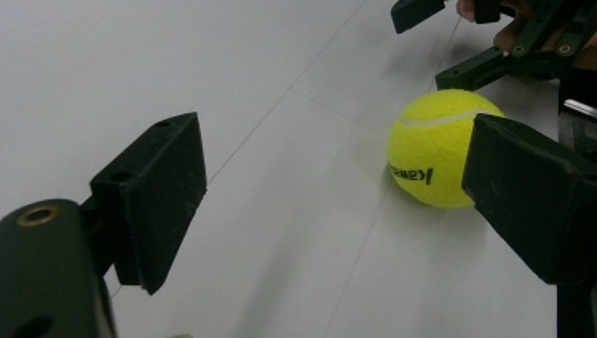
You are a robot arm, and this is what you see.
1. Between the ball at pixel x=436, y=147 and pixel x=513, y=150, how far is it (centimetres)?
about 8.5 centimetres
2. Depth of pixel x=359, y=310 from the viewer (centimetres)?
about 17.0 centimetres
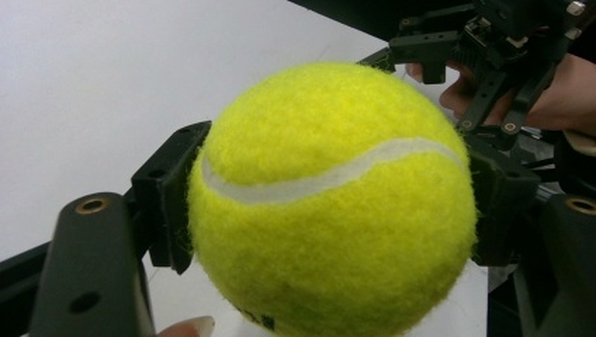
3. Between the tennis ball at pixel x=331, y=204 and pixel x=145, y=239, how far is it (centimetres)?
about 5.1 centimetres
4. Depth of pixel x=266, y=70 from the viewer (centimetres)?
about 30.5 centimetres
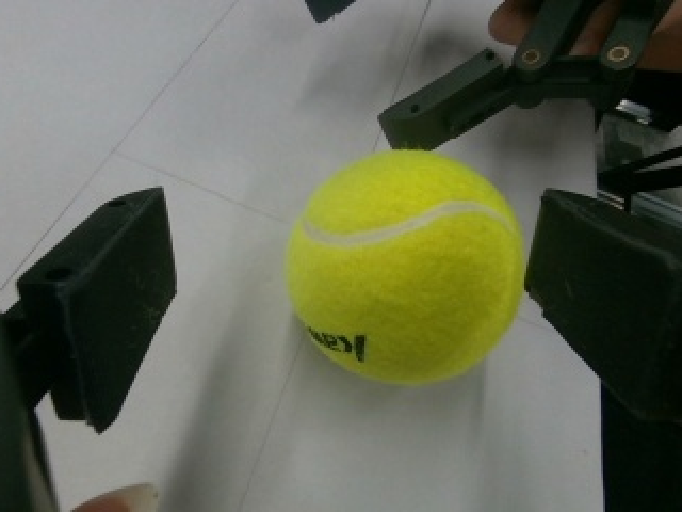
5. Between the tennis ball at pixel x=408, y=265 and pixel x=342, y=165, how far is it (centimetres)?
about 10.3 centimetres
6. Depth of the tennis ball at pixel x=408, y=265 from the viewer (centimetres)?
about 10.5 centimetres
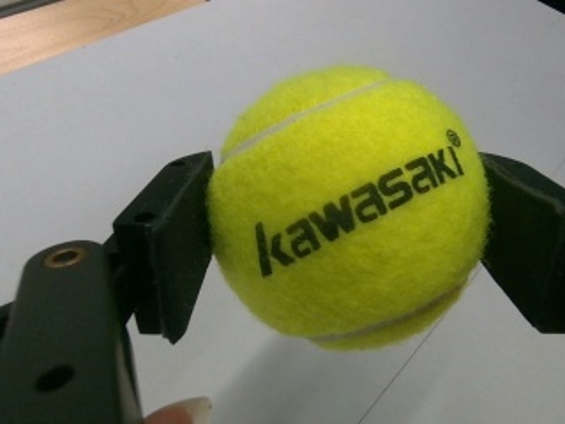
7. Between pixel x=459, y=96 and the tennis ball at pixel x=348, y=207, how far is it (centimetres)?
about 26.0 centimetres
8. Depth of the tennis ball at pixel x=348, y=207 from the viewer (centimetres)?
about 7.6 centimetres
